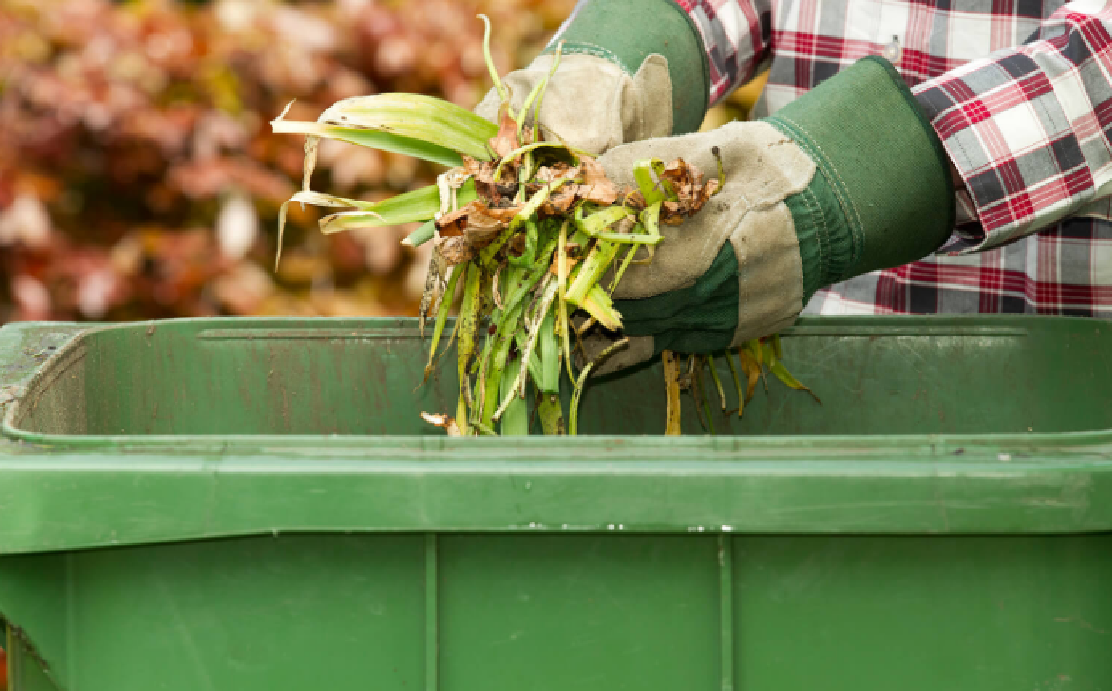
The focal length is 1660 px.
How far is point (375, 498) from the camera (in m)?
0.717
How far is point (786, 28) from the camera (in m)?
1.167
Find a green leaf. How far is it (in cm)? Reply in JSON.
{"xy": [400, 127], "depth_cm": 88.0}
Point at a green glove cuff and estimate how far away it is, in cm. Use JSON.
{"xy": [866, 175], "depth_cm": 88.6}
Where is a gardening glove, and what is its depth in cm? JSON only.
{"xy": [784, 216], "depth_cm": 86.4}
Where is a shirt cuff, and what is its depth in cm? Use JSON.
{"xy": [1006, 150], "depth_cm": 91.4}
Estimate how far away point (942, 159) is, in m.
0.915
